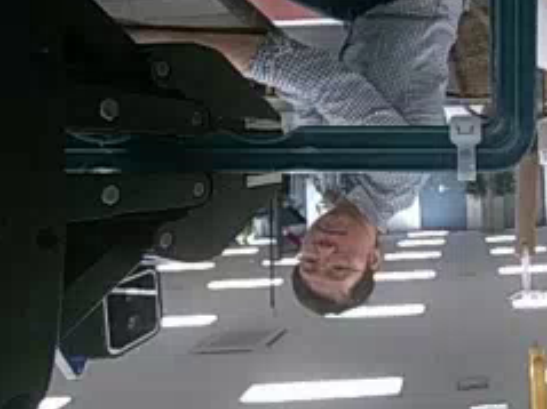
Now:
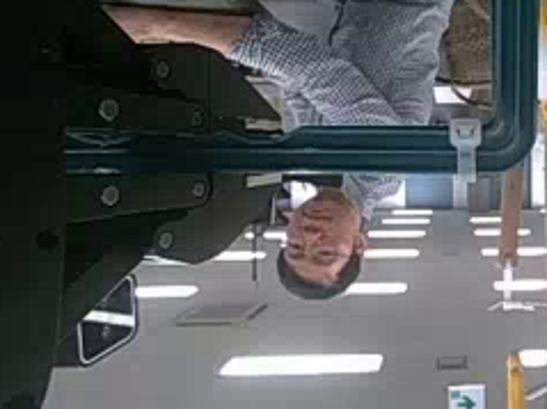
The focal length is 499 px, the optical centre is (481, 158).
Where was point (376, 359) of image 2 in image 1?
[396, 382]
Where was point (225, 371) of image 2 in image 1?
[246, 398]
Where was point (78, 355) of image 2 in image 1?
[105, 345]
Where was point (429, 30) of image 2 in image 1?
[437, 43]
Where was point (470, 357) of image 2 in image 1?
[491, 377]
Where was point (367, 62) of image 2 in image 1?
[378, 76]
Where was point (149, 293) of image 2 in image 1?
[170, 323]
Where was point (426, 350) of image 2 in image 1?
[447, 371]
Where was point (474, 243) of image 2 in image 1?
[491, 262]
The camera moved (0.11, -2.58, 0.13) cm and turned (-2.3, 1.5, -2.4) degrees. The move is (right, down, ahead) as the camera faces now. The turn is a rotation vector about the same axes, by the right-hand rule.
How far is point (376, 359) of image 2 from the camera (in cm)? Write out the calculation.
In image 1: (396, 382)
Lens distortion: small
With the camera's turn undone = (396, 382) rotated by (2.3, -1.5, 2.4) degrees = (375, 355)
Disparity in y = 355 - 359 = -4 px, too small to triangulate
Depth ≈ 337.1 cm
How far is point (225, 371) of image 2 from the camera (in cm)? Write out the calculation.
In image 1: (246, 398)
Lens distortion: small
With the camera's turn undone = (246, 398) rotated by (2.3, -1.5, 2.4) degrees = (225, 367)
Disparity in y = 367 - 371 = -4 px, too small to triangulate
Depth ≈ 335.8 cm
